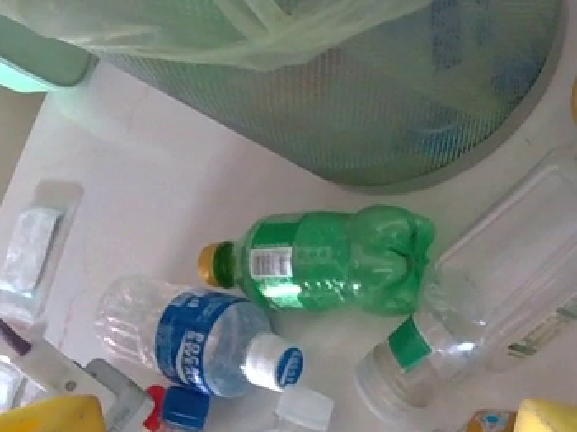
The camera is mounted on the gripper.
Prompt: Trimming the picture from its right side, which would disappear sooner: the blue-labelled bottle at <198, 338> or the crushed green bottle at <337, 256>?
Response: the crushed green bottle

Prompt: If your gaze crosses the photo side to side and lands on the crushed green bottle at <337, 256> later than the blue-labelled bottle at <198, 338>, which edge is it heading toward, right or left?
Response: right

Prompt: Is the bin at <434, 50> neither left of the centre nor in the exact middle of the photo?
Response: yes

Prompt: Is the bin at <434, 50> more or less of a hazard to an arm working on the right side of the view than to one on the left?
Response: more

